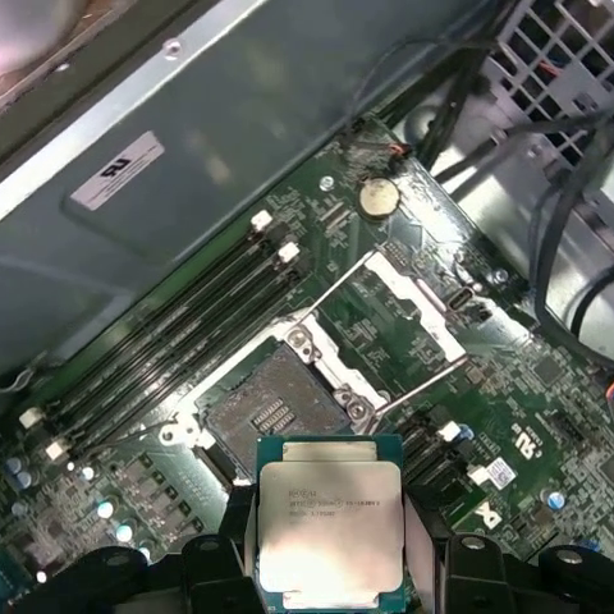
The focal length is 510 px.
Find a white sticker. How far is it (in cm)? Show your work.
Pixel: (119, 172)
Opposite edges: (81, 204), (157, 139)
Size in the image = √((157 - 81)² + (204 - 139)²) = 100 px
Real size ≈ 3.1 cm
Distance = focal length × real size / size in the image = 510 × 3.1 / 100 = 15.8 cm
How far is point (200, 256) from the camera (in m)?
0.264
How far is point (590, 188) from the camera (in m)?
0.188
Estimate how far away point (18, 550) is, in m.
0.255
